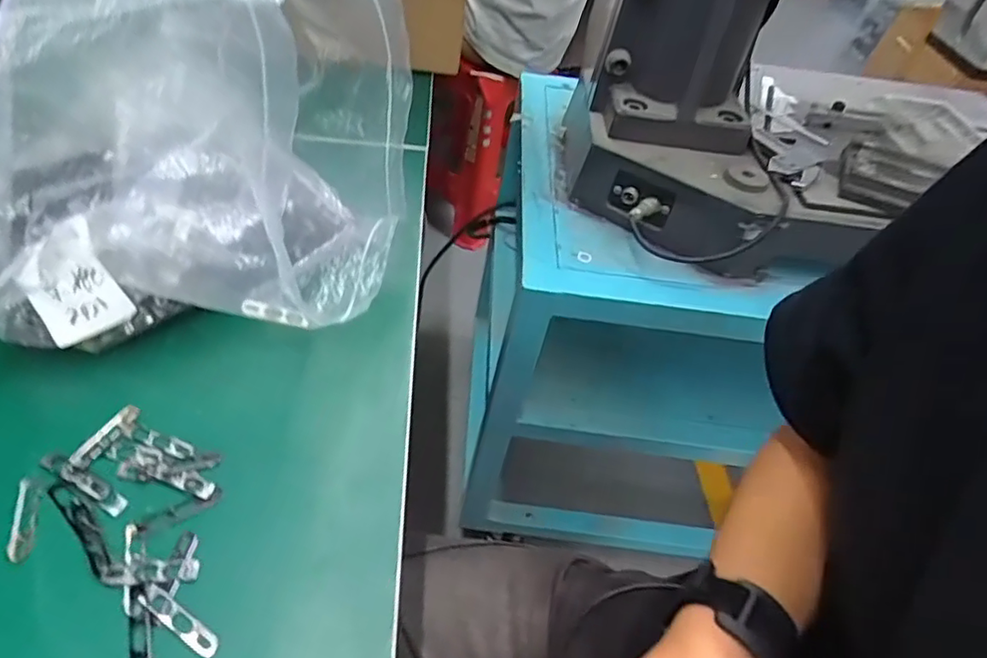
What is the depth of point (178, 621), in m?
0.27
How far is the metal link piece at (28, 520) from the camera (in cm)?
29.8
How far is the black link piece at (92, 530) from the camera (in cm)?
29.5
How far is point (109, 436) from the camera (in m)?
0.33
